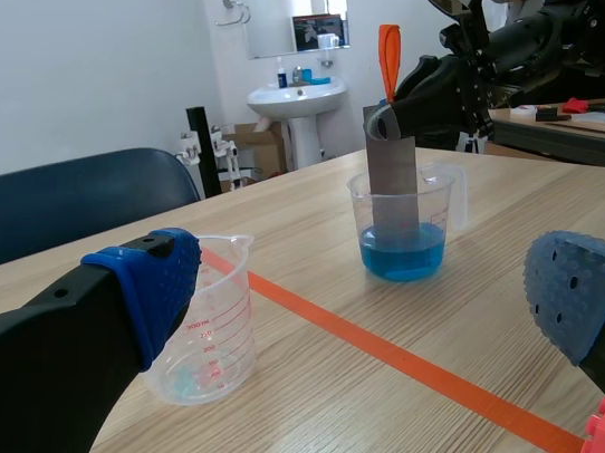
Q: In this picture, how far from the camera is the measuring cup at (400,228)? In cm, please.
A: 38 centimeters.
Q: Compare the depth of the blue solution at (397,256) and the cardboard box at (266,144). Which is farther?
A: The cardboard box.
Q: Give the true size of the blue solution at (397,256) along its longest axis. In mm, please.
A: 74 millimeters.
